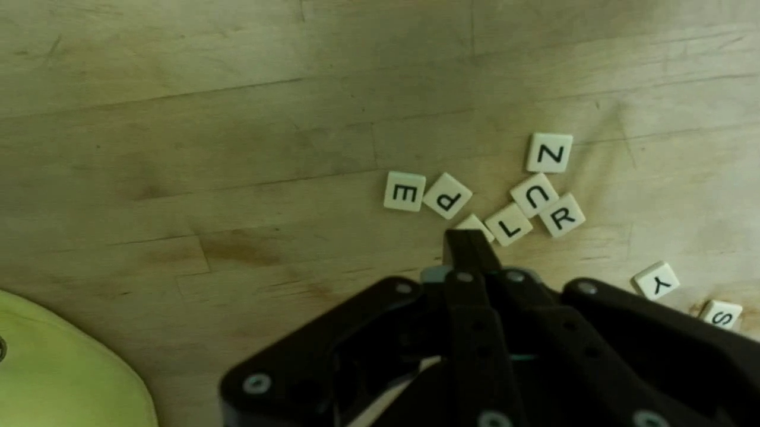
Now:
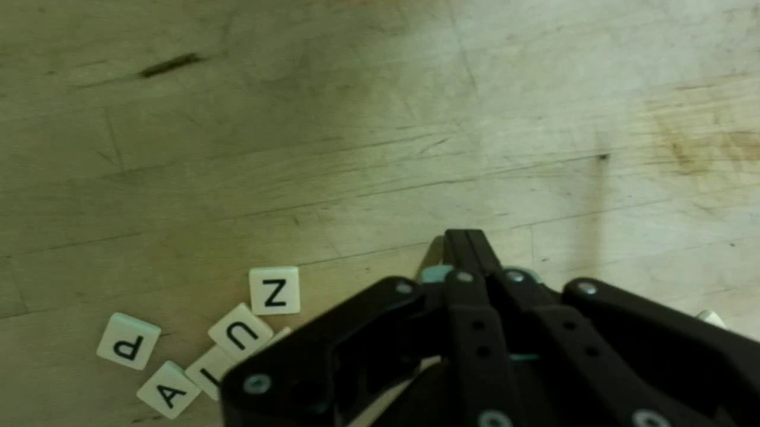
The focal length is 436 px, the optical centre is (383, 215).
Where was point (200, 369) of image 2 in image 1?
[499, 221]
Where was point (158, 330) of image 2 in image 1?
[470, 190]
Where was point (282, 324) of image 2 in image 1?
[564, 190]
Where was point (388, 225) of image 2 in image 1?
[670, 112]
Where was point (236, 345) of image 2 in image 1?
[530, 203]
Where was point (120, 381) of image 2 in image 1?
[431, 227]
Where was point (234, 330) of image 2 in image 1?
[532, 192]
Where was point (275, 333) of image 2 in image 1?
[559, 195]
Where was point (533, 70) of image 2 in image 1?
out of view
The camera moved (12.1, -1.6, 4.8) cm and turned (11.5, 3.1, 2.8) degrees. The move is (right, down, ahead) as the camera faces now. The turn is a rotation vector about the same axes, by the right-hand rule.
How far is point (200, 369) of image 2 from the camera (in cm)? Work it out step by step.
Same point in image 1: (499, 221)
Lens distortion: small
With the camera's turn undone = (499, 221) rotated by (-11.5, -3.1, -2.8) degrees = (479, 304)
Parallax in x = 479 - 200 = 279 px
Pixels from centre = 479 - 383 = 96 px
Depth = (focal length * move right - pixels from centre * move ahead) / parallax = (436 * 12.1 - 96 * 4.8) / 279 = (5275.6 - 460.8) / 279 = 4814.8 / 279 = 17.3 cm
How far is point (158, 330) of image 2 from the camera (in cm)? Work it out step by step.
Same point in image 1: (470, 190)
Lens distortion: small
With the camera's turn undone = (470, 190) rotated by (-11.5, -3.1, -2.8) degrees = (447, 274)
Parallax in x = 447 - 158 = 289 px
Pixels from centre = 447 - 383 = 64 px
Depth = (focal length * move right - pixels from centre * move ahead) / parallax = (436 * 12.1 - 64 * 4.8) / 289 = (5275.6 - 307.2) / 289 = 4968.4 / 289 = 17.2 cm
